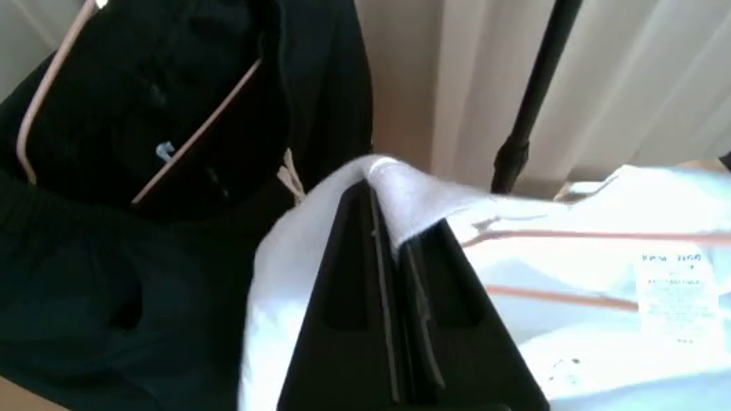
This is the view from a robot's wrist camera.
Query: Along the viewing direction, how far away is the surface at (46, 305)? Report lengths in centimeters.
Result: about 28.0 cm
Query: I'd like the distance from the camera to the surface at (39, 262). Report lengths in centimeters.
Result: about 26.3 cm
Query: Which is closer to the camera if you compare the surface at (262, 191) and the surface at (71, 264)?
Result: the surface at (71, 264)
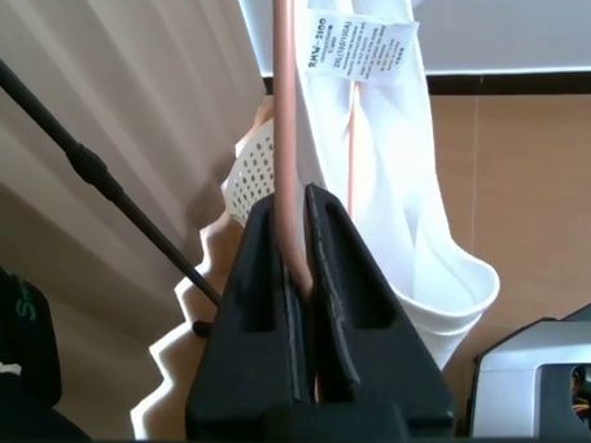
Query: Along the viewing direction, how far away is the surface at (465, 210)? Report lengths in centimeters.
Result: about 125.4 cm
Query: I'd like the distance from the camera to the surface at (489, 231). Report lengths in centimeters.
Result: about 120.0 cm
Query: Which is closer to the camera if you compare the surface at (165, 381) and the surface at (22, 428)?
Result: the surface at (22, 428)
